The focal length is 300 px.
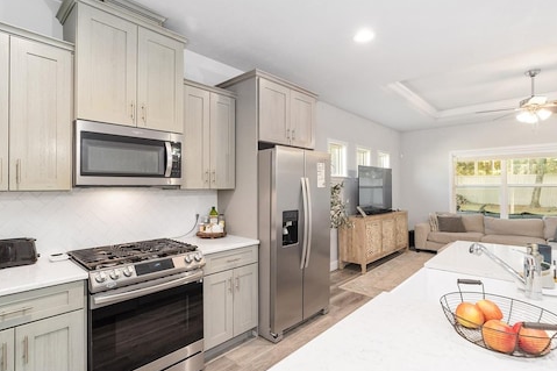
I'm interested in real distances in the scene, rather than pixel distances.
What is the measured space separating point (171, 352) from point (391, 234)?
4644 millimetres

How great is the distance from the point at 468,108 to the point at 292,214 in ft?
14.7

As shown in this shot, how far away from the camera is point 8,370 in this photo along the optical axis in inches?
57.2

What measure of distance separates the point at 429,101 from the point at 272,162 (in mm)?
3933

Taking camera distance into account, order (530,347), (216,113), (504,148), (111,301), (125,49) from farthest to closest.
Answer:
(504,148), (216,113), (125,49), (111,301), (530,347)

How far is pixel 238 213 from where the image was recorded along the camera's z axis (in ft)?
9.66

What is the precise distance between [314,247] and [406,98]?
2971mm

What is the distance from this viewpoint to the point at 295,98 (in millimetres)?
3187

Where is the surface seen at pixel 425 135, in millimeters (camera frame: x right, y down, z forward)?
(3396, -1161, 7033)

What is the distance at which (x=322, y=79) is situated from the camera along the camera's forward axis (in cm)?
375

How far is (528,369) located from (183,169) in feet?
7.88

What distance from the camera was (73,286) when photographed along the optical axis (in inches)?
64.9

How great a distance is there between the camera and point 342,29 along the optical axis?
2585mm

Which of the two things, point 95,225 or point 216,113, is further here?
point 216,113

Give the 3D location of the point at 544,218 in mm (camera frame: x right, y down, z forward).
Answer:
(4866, 598, 5575)

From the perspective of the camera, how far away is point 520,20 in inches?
98.4

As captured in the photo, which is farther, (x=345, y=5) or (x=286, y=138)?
(x=286, y=138)

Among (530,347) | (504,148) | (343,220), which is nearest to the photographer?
(530,347)

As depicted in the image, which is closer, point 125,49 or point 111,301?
point 111,301

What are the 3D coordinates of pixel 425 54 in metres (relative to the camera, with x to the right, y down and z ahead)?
(1.48, -1.33, 3.08)

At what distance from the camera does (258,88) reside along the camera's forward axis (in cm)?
280

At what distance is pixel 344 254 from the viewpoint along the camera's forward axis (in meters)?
5.00

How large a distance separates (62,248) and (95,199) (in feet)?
1.36
